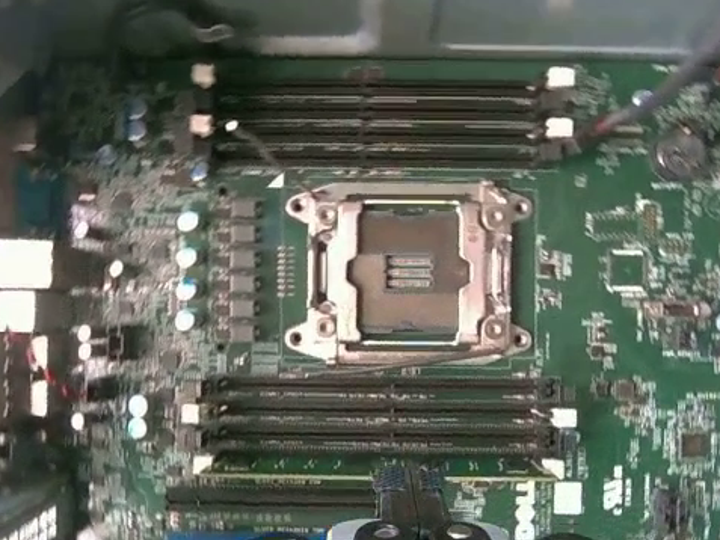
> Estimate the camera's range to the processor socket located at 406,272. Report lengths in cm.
25.0 cm
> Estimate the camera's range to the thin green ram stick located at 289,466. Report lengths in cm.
24.9 cm
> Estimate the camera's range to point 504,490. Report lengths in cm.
24.7 cm
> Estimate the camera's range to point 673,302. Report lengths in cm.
24.5 cm
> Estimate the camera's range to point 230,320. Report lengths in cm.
25.4 cm
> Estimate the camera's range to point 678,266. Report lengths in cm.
24.8 cm
